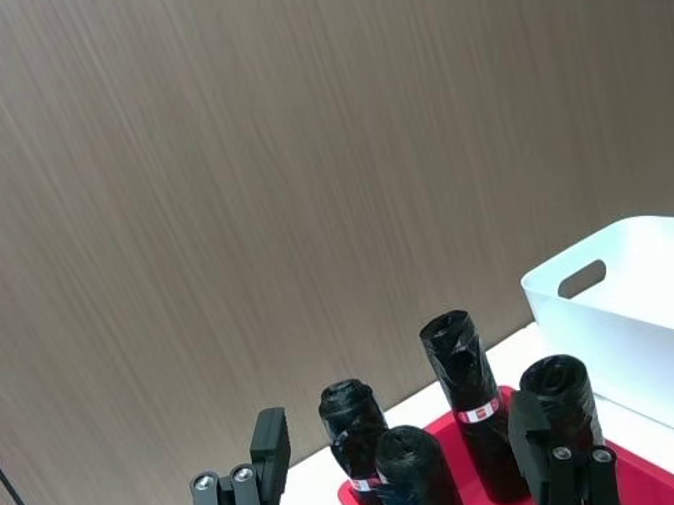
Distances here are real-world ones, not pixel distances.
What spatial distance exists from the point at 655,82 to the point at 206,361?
26.87 inches

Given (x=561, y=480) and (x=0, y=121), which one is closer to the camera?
(x=561, y=480)

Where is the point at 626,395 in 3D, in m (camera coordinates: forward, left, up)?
(0.488, -0.268, -0.132)

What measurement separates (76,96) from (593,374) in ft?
1.76

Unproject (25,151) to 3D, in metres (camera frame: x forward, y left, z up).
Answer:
(0.470, 0.260, 0.085)

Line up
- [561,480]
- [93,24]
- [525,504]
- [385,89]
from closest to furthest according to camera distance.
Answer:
[561,480], [525,504], [93,24], [385,89]

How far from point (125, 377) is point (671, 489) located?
45.3cm

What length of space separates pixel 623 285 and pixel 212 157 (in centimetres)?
48.5

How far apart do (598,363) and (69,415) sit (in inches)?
19.30

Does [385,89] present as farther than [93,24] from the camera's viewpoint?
Yes

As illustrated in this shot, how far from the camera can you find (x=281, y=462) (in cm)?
17.3

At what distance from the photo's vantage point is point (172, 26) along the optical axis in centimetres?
49.5

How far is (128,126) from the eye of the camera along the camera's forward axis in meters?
0.49

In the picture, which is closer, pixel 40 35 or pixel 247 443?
pixel 40 35

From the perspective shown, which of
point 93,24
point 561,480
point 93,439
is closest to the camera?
point 561,480

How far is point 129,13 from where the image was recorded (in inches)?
18.96

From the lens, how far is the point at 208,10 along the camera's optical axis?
0.50 m

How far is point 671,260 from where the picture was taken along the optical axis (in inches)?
23.10

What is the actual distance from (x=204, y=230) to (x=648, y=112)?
61.3 cm

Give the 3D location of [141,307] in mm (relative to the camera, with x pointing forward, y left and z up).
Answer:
(521, 181, -51)

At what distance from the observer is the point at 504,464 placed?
1.403 feet

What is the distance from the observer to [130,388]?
0.53 meters

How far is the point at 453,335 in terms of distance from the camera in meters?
0.41
